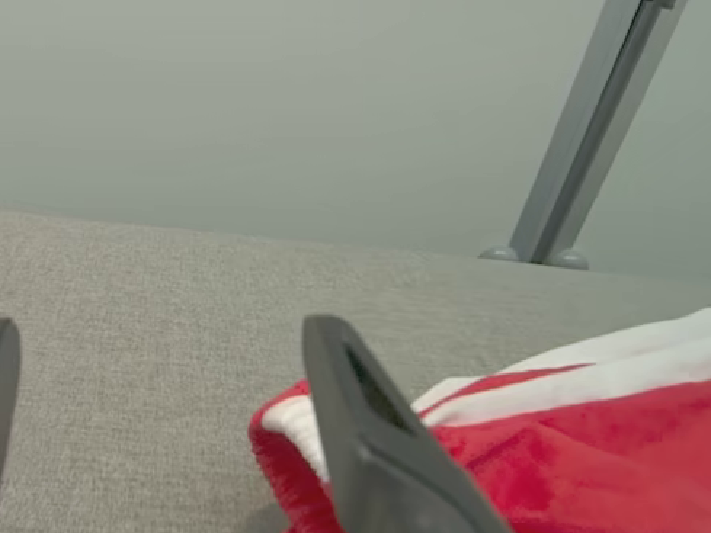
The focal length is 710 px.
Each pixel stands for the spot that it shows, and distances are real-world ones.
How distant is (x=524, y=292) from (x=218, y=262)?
0.150 m

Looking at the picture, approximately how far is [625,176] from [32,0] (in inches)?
22.08

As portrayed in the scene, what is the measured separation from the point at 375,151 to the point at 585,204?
216 mm

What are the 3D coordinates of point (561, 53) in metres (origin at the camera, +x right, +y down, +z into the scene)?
(0.169, -0.180, 0.661)

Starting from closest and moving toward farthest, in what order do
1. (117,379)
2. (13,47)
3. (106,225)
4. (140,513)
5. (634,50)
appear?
1. (140,513)
2. (117,379)
3. (106,225)
4. (13,47)
5. (634,50)

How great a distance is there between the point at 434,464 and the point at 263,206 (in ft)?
1.993

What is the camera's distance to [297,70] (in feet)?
2.030

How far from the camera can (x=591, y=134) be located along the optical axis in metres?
0.721

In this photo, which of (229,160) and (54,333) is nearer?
(54,333)

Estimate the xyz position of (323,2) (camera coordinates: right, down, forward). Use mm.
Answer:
(-27, -216, 596)

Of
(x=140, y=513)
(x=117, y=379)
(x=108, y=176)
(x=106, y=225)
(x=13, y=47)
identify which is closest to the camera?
(x=140, y=513)

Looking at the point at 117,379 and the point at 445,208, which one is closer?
the point at 117,379

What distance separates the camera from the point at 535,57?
0.658m

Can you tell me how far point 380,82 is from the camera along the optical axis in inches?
25.18

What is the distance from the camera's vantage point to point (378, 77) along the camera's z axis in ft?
2.089

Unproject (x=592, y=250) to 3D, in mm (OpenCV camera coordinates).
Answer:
(228, -15, 780)

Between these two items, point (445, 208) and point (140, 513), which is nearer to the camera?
point (140, 513)

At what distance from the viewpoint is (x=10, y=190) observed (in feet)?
2.022

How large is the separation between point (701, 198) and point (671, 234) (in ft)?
0.139

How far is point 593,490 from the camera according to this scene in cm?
19.8

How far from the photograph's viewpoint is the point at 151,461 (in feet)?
0.687

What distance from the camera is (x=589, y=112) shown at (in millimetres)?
699

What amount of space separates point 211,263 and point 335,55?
1.120 feet
